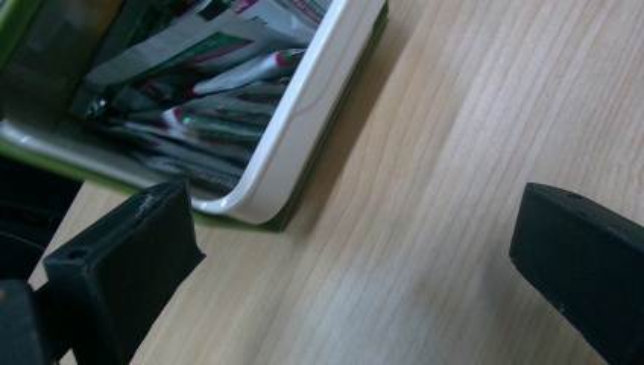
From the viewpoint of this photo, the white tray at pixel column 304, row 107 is 11.6 centimetres away.
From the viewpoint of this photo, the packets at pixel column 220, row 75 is 14.0 centimetres away.
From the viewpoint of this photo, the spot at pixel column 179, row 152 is 14.7 centimetres away.
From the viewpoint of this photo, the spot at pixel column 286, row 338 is 15.6 centimetres away.
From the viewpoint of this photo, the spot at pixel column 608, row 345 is 6.4 centimetres away.
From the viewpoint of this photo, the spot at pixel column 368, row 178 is 16.0 centimetres away.
